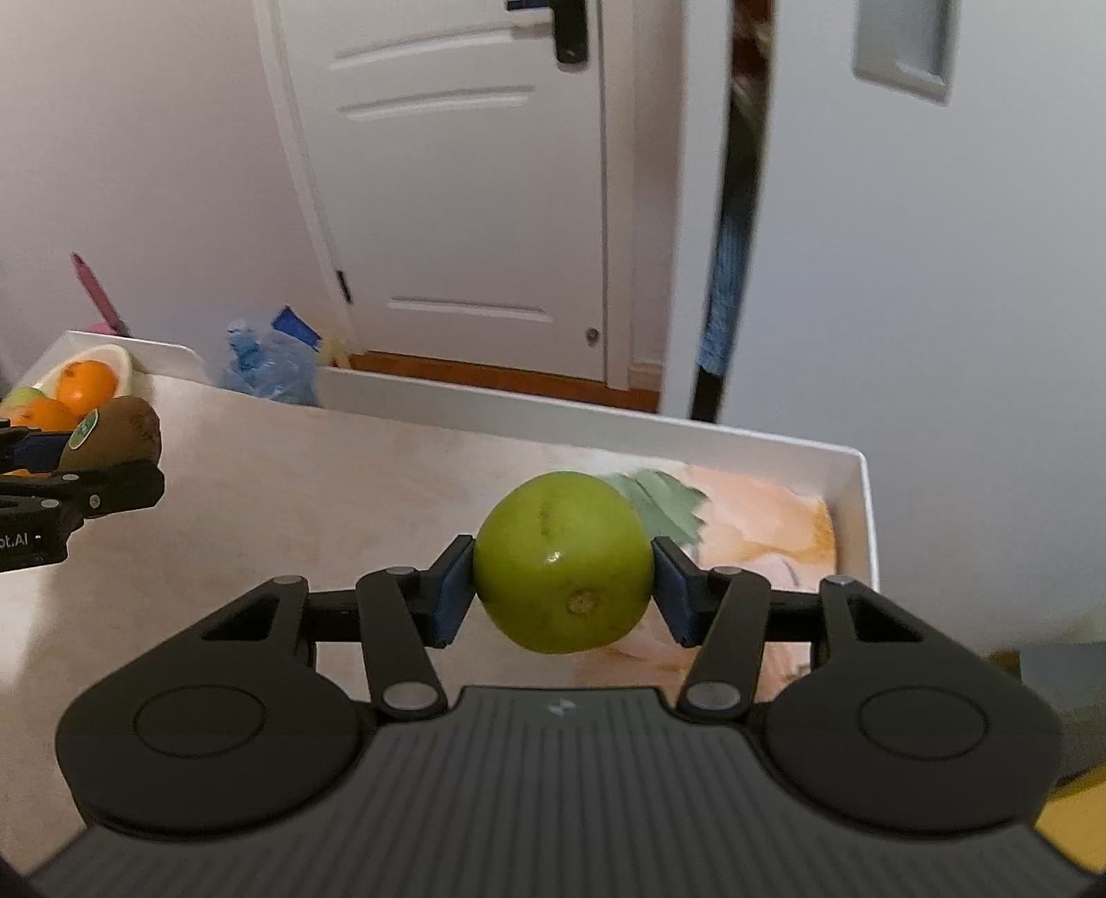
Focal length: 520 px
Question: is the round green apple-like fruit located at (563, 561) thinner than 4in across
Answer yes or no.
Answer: Yes

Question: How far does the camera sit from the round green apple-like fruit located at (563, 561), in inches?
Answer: Close to 4.4in.

